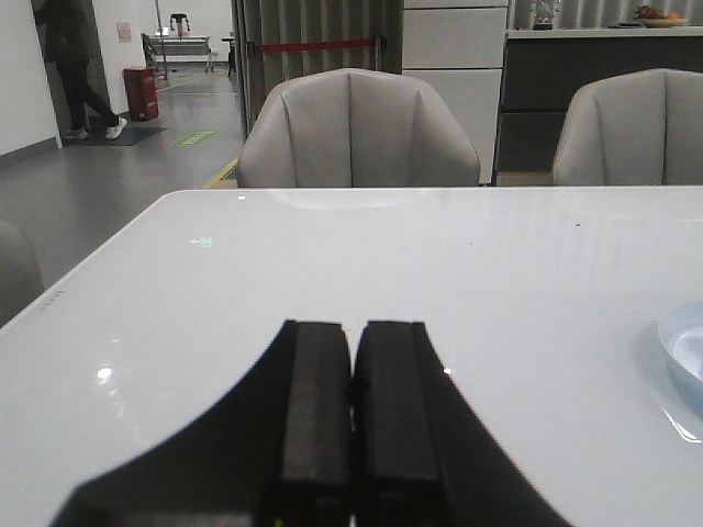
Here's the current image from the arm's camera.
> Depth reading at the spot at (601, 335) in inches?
around 18.8 in
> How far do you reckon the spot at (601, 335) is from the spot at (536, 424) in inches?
around 5.8 in
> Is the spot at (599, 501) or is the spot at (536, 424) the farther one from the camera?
the spot at (536, 424)
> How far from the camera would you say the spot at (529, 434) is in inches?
around 14.3 in
